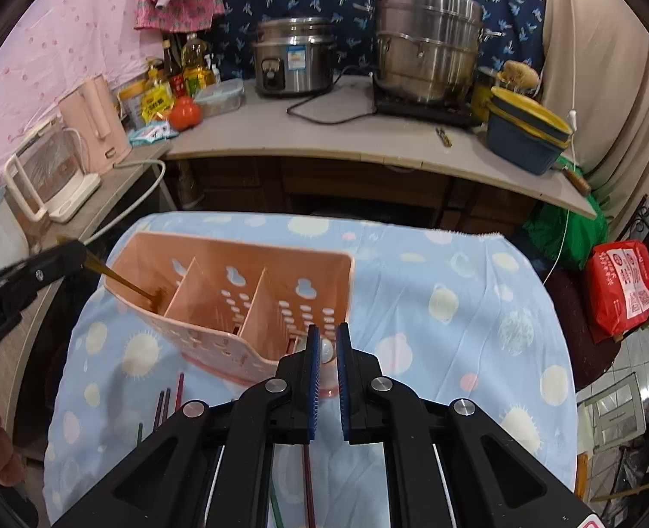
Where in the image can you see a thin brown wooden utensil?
[125, 285]

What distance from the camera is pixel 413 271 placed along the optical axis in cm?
29.0

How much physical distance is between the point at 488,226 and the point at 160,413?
0.839 meters

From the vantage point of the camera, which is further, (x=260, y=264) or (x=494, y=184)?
(x=494, y=184)

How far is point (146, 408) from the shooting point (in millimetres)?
222

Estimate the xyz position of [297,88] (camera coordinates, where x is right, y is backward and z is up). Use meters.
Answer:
(-0.079, -0.642, 0.500)

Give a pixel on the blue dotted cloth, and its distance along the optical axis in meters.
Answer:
[434,280], 0.280 meters

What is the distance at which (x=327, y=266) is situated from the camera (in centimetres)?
17.1

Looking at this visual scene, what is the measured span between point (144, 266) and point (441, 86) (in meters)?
0.686

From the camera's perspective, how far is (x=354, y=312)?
29.0 centimetres

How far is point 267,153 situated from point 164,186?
0.325 meters

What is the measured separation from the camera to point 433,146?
48.8 centimetres

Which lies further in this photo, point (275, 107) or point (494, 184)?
point (275, 107)

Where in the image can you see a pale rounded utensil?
[328,350]

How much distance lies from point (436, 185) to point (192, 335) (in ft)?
2.051

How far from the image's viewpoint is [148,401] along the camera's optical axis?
0.227 meters

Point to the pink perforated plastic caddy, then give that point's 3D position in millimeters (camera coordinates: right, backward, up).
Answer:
(240, 254), at (-59, -181, 7)

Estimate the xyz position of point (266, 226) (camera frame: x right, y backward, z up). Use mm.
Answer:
(-86, -388, 56)

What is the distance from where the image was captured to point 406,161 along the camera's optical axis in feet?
1.494

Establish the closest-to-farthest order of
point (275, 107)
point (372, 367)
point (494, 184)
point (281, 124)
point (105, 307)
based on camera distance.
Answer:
point (372, 367) → point (105, 307) → point (494, 184) → point (281, 124) → point (275, 107)

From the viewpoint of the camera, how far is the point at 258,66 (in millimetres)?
596
